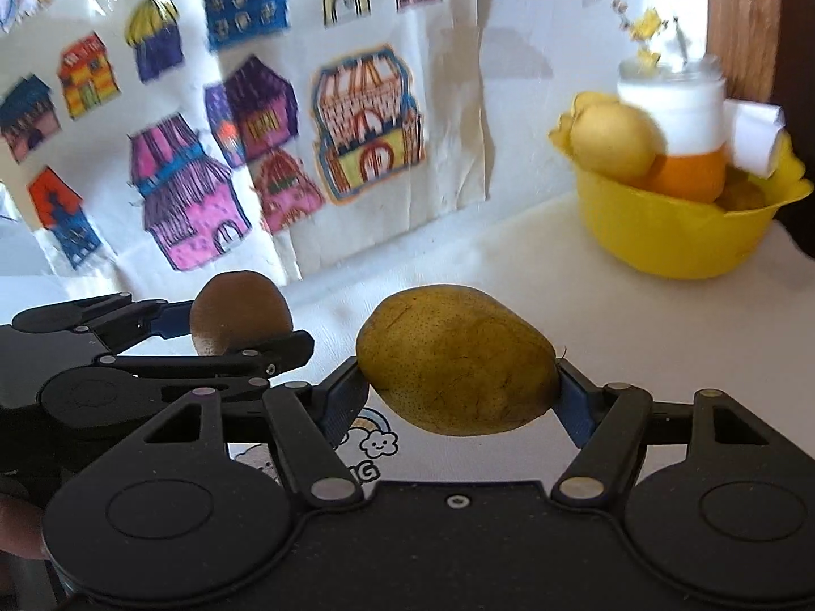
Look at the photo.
Input: How far does the camera sit from the yellow fruit at (445, 353)? (Unit: centimetres) Answer in a sentence.
Output: From the lens, the yellow fruit at (445, 353) is about 11.5 centimeters away.
Input: How far does the camera sit from the brown kiwi at (241, 310)? (Unit: centimetres) Answer in a sentence.
Output: From the lens, the brown kiwi at (241, 310) is about 19.0 centimeters away.
Input: How much jaw opening does the yellow fruit at (445, 353) require? (Unit: centimetres) Answer in a sentence.
Output: The span of the yellow fruit at (445, 353) from edge to edge is 5.9 centimeters.
Input: Distance, the brown kiwi at (241, 310) to the yellow fruit at (445, 353)? (Unit: centimetres) Answer in a sentence.
Output: The vector from the brown kiwi at (241, 310) to the yellow fruit at (445, 353) has a length of 12.8 centimeters.
